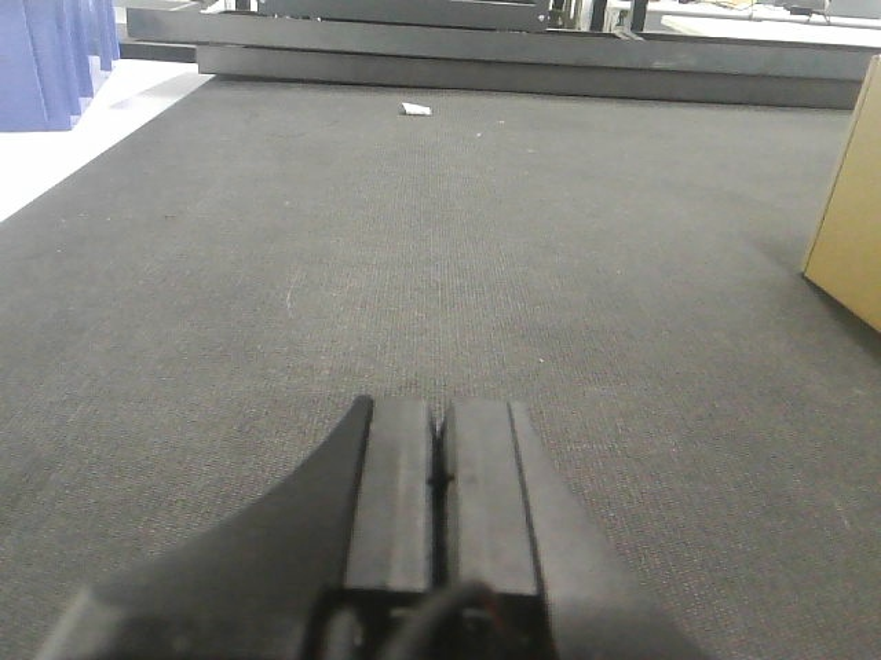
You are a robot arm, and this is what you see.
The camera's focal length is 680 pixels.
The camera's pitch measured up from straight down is 60°.
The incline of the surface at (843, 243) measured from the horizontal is 89°.
